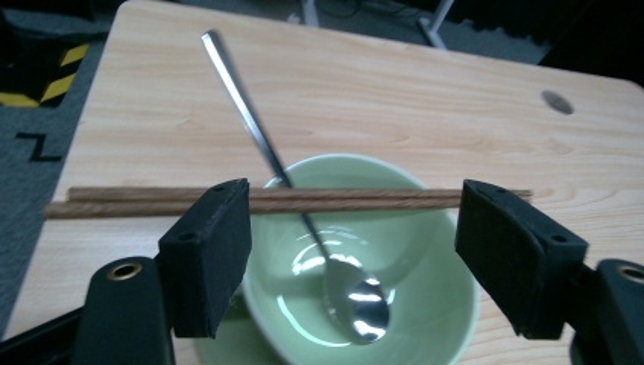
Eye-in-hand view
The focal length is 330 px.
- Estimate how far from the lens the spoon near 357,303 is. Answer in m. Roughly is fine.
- Around 0.18 meters
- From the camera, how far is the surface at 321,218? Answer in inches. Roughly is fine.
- Around 8 inches
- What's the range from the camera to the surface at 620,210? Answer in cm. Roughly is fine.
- Around 35 centimeters
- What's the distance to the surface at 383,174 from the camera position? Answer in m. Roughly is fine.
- Around 0.20 meters
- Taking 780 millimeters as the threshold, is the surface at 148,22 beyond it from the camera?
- No
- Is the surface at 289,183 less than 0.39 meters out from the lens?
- Yes
